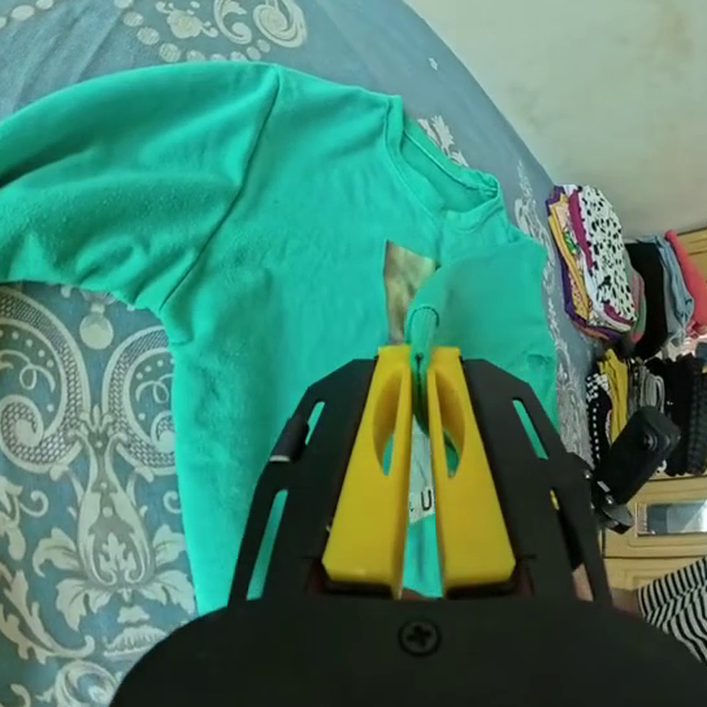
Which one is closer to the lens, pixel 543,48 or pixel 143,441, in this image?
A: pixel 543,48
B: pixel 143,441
B
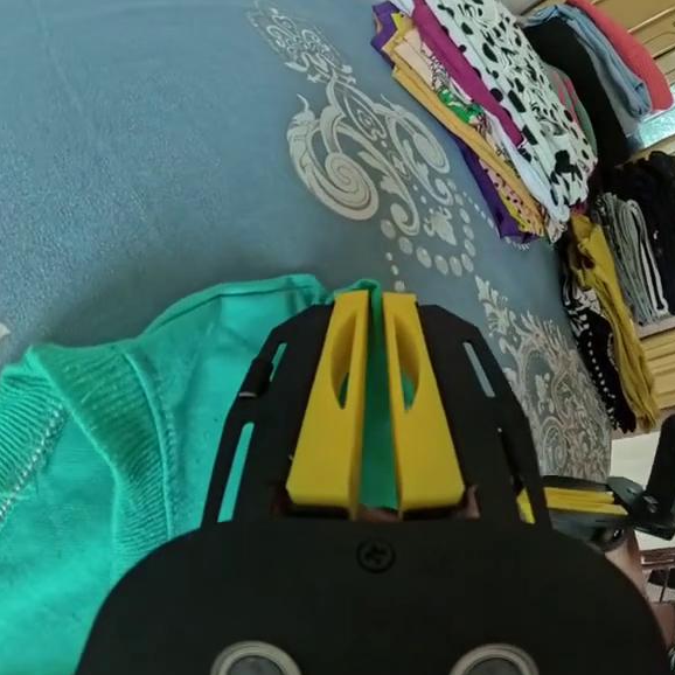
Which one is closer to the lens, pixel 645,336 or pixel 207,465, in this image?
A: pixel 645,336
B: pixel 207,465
B
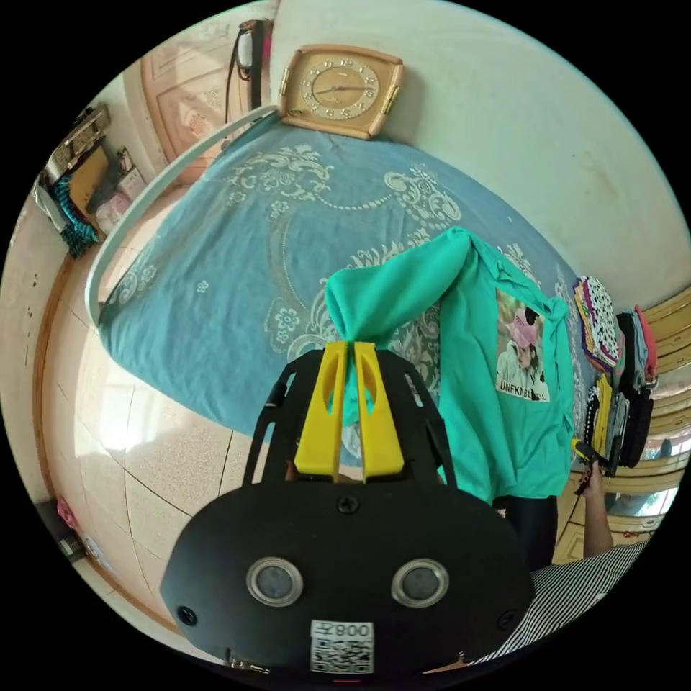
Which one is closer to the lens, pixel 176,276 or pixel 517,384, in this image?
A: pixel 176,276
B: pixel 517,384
A
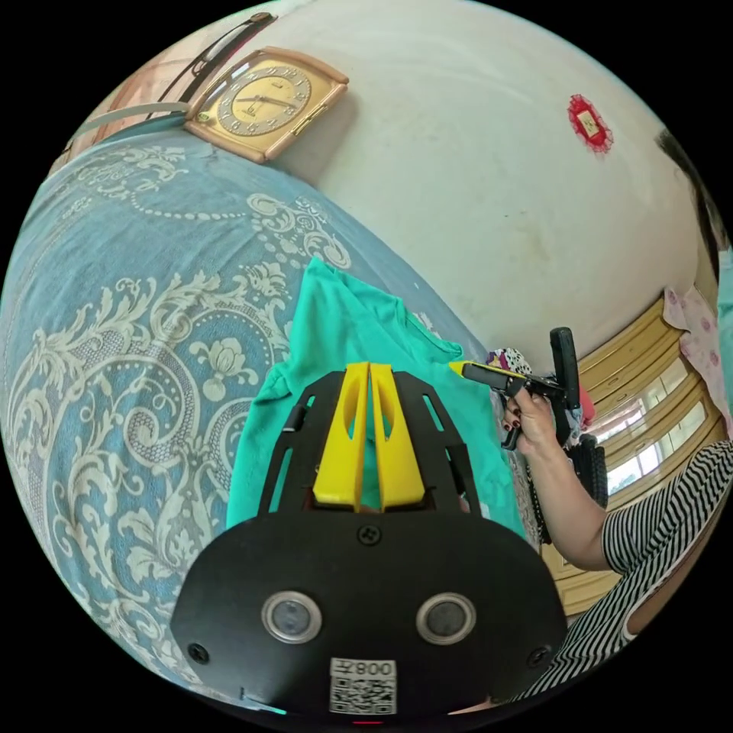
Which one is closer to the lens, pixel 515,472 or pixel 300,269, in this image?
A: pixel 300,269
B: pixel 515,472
A
